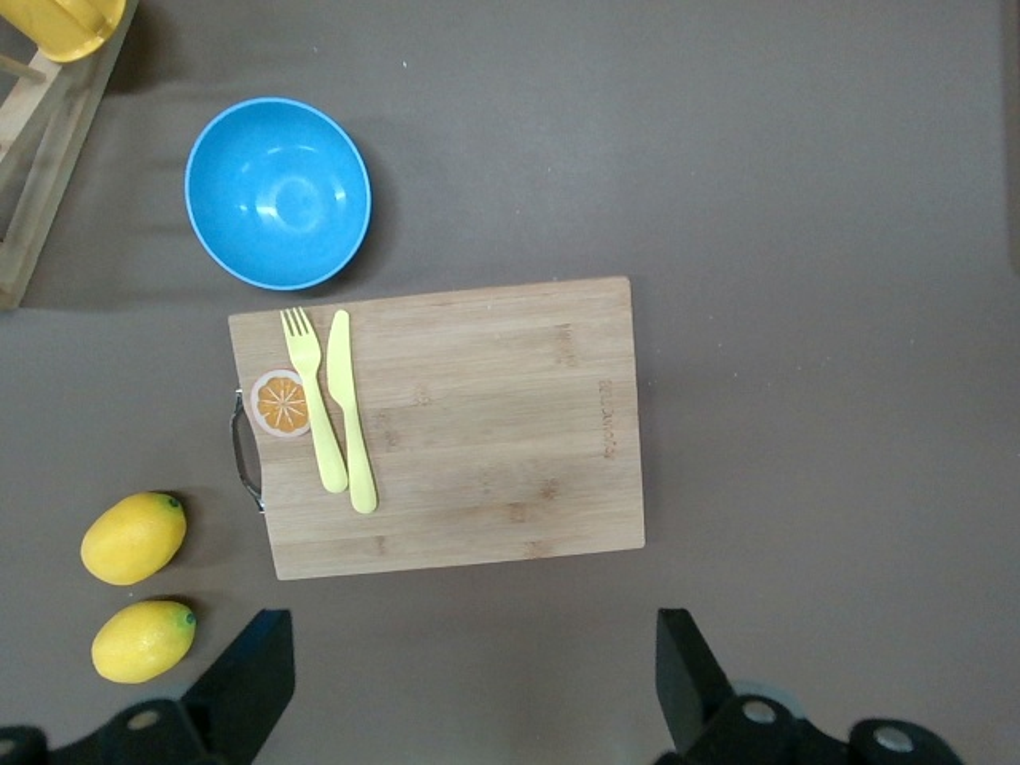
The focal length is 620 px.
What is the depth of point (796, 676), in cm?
58.5
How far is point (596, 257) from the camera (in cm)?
51.0
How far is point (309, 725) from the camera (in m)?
0.590
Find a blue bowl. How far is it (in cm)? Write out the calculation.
Location: (278, 192)
Opposite edges: (278, 98), (278, 289)
Span in pixels = 289 − 98 = 191 px
Real span ≈ 13.6 cm
Distance = focal length × real span / span in pixels = 620 × 13.6 / 191 = 44.1 cm
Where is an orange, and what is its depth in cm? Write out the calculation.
Location: (278, 391)
Opposite edges: (280, 370), (280, 435)
Span in pixels = 435 − 370 = 65 px
Real span ≈ 5.5 cm
Distance = focal length × real span / span in pixels = 620 × 5.5 / 65 = 52.5 cm
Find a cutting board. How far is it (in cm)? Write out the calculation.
Location: (498, 391)
Opposite edges: (257, 445), (636, 412)
Span in pixels = √((636 − 257)² + (445 − 412)²) = 380 px
Real span ≈ 32.3 cm
Distance = focal length × real span / span in pixels = 620 × 32.3 / 380 = 52.7 cm
